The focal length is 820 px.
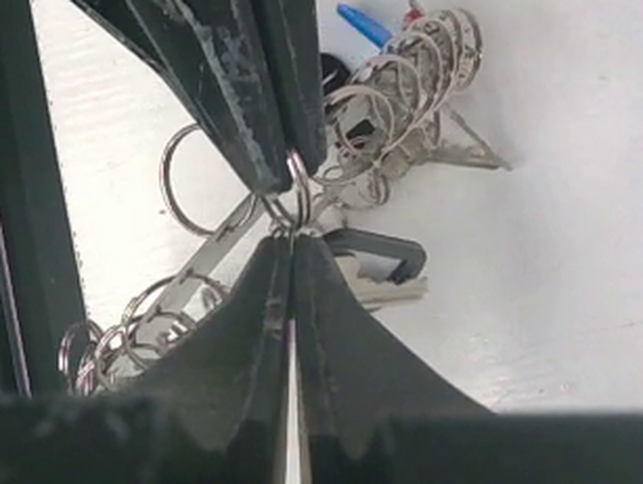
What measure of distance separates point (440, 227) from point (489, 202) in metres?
0.02

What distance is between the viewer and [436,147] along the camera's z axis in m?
0.30

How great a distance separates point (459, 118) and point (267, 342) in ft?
0.72

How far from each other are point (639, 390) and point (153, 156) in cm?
19.8

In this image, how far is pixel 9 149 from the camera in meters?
0.32

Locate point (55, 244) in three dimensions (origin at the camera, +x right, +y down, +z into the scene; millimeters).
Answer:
(-105, 1, 321)

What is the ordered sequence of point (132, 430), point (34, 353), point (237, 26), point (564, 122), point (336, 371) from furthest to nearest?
point (34, 353), point (564, 122), point (237, 26), point (336, 371), point (132, 430)

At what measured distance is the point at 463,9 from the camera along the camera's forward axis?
29.9 centimetres

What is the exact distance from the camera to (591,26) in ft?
0.97

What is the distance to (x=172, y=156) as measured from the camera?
1.031 ft

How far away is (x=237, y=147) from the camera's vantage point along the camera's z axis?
0.463 ft

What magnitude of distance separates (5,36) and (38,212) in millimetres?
73

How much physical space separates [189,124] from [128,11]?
16.9 cm

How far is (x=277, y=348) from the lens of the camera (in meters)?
0.10

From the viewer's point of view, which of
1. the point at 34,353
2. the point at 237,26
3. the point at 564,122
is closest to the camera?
the point at 237,26

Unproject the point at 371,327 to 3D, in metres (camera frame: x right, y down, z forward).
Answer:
(0.006, 0.010, 0.103)

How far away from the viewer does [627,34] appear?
0.967 feet

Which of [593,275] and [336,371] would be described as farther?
[593,275]

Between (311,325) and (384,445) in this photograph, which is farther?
(311,325)

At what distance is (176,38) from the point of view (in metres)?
0.14

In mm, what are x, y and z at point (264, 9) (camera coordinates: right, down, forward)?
(-8, -34, 118)

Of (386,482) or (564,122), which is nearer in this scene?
(386,482)

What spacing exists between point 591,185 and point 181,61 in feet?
0.66
